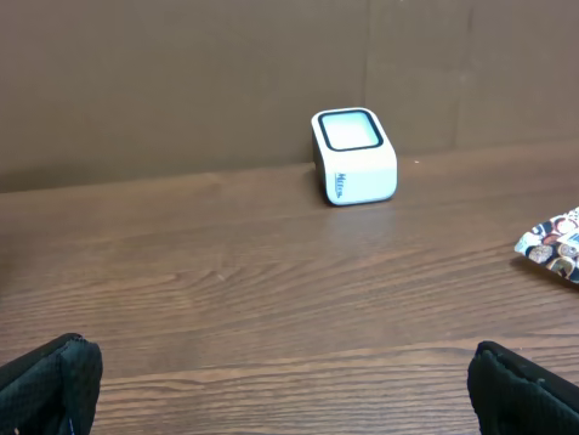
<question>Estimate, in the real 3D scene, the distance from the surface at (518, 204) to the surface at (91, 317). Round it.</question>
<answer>about 19 in</answer>
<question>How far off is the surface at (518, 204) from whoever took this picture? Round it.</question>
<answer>about 18 in</answer>
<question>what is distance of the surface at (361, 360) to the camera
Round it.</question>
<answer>about 12 in</answer>
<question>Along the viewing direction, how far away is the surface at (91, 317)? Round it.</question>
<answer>about 14 in</answer>
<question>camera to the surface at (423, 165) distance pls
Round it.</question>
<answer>about 23 in</answer>
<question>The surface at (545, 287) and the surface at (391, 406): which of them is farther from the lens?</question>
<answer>the surface at (545, 287)</answer>
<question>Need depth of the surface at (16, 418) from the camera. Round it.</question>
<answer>about 3 in</answer>
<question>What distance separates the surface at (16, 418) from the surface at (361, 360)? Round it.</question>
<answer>about 10 in</answer>
